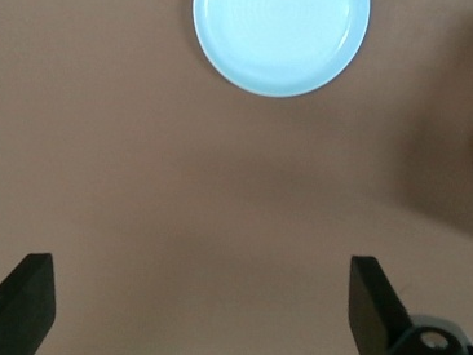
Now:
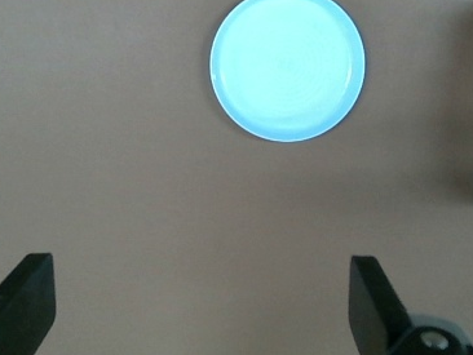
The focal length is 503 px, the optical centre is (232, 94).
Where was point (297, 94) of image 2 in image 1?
[281, 45]
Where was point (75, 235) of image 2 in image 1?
out of view
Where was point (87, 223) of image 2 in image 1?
[0, 114]
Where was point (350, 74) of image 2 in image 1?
[344, 40]
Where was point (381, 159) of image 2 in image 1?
[342, 140]
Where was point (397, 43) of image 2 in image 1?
[402, 25]
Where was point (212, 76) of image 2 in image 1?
out of view
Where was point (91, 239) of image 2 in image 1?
[0, 132]
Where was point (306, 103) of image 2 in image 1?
[287, 58]
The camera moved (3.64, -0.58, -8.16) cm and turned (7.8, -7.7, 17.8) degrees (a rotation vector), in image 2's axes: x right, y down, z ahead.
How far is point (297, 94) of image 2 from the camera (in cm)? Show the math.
Same point in image 1: (281, 45)
Lens distortion: small
With the camera's turn undone = (281, 45) rotated by (-7.8, 7.7, -17.8) degrees = (342, 89)
Parallax in x = 342 − 297 = 45 px
Pixels from centre = 342 − 232 = 110 px
Depth = (focal length × move right − pixels from centre × move ahead) / parallax = (503 × 3.64 − 110 × (-8.16)) / 45 = (1830.92 − (-897.6)) / 45 = 2728.52 / 45 = 60.6 cm
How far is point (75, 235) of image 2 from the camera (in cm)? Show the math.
Same point in image 1: out of view, so can't triangulate
Estimated depth ≈ 63.4 cm
